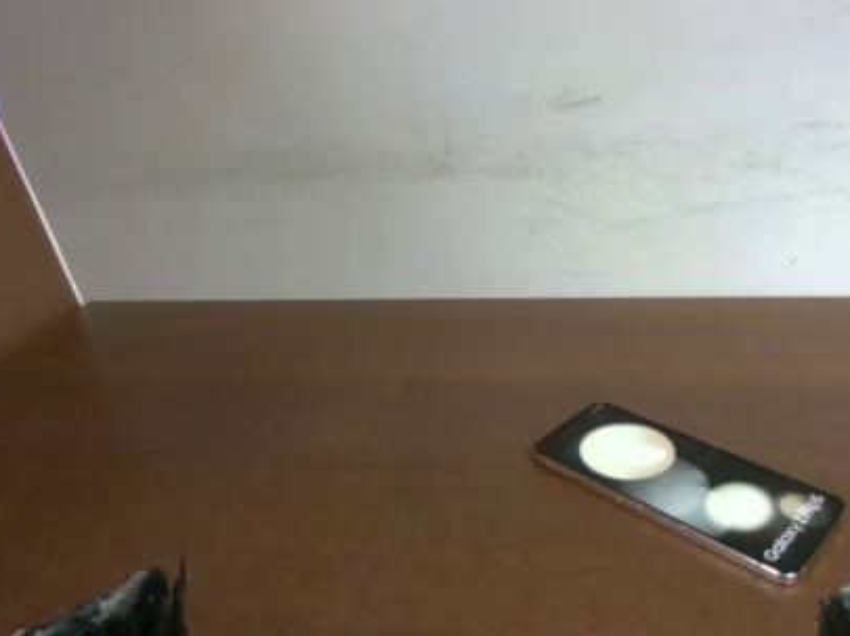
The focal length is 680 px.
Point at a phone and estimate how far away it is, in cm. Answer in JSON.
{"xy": [756, 515], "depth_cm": 35.5}
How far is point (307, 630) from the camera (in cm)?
31.7
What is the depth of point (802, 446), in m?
0.413
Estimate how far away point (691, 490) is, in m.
0.377
